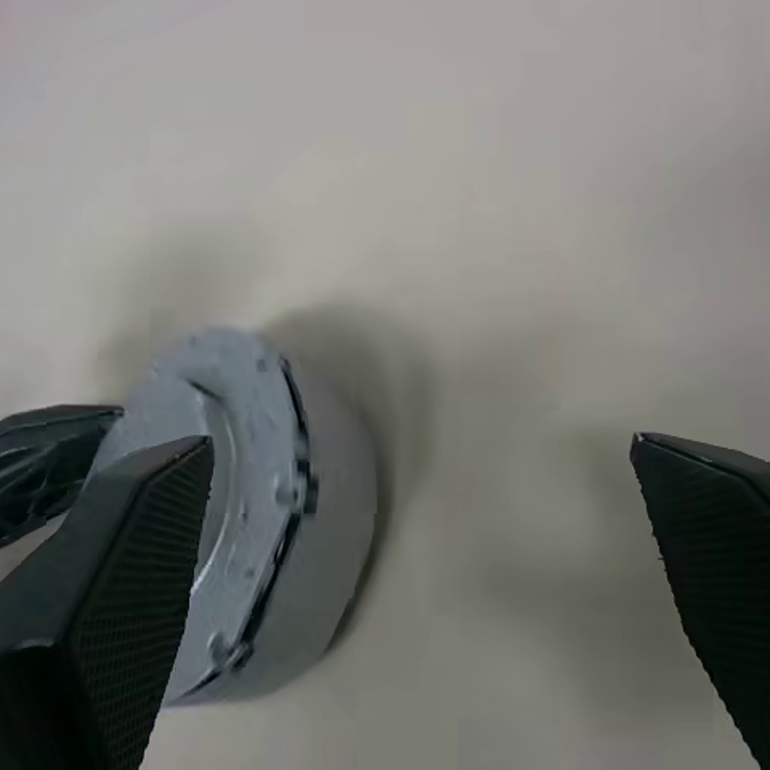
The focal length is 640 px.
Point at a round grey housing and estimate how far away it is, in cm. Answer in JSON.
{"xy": [292, 504], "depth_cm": 12.4}
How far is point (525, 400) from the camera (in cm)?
13.7
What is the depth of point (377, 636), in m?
0.144
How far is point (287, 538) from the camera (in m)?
0.123
